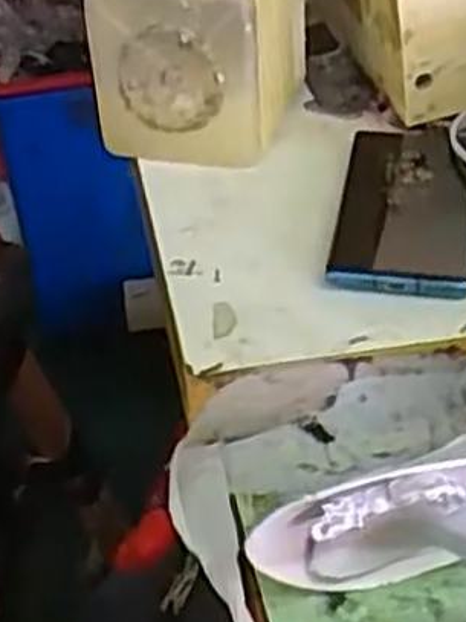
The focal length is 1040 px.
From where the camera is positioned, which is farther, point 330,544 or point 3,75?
point 3,75

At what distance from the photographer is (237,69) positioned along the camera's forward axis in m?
0.598

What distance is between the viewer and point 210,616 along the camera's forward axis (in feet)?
1.537

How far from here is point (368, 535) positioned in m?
0.419

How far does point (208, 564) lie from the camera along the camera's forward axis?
419mm

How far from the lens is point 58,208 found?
1.600m

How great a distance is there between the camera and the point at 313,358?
50.6 cm

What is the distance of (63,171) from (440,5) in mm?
1016

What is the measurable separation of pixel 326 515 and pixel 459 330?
173 millimetres

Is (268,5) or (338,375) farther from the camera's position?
(268,5)

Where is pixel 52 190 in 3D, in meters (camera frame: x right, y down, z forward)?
(-0.278, -0.186, 1.589)

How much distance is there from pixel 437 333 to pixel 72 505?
818 mm

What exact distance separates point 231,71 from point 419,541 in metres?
0.300

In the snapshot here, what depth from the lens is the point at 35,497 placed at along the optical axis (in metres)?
1.271

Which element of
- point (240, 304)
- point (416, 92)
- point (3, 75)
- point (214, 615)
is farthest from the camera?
point (3, 75)

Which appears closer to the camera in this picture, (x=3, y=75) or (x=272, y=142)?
(x=272, y=142)

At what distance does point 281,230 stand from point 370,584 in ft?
0.719

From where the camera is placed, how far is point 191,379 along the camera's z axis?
1.636ft

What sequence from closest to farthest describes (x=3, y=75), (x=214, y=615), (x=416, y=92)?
(x=214, y=615), (x=416, y=92), (x=3, y=75)

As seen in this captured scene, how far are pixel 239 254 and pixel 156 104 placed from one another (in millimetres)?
123

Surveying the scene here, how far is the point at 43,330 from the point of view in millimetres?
1659

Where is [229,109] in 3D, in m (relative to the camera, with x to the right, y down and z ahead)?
(-0.002, -0.119, 0.617)

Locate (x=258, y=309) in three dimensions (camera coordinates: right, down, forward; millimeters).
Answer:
(13, -1, 535)
